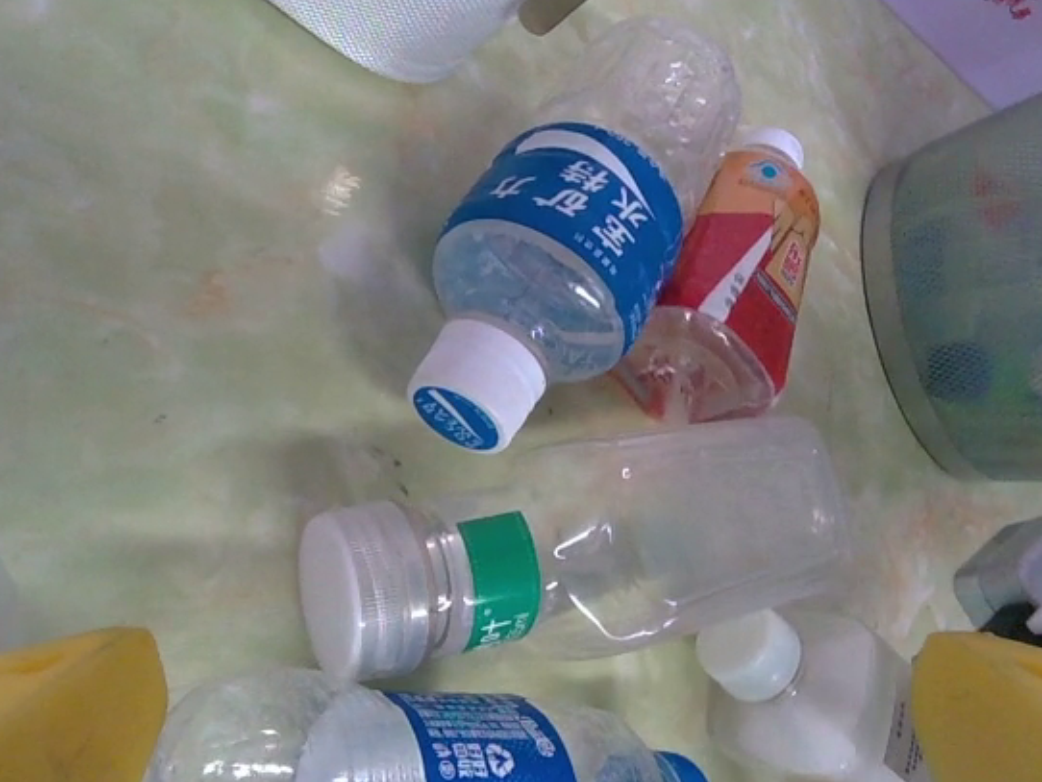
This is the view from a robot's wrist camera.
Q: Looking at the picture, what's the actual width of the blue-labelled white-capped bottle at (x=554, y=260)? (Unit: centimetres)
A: about 5.8 centimetres
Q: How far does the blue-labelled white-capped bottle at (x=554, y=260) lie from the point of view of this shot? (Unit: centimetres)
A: about 19.1 centimetres
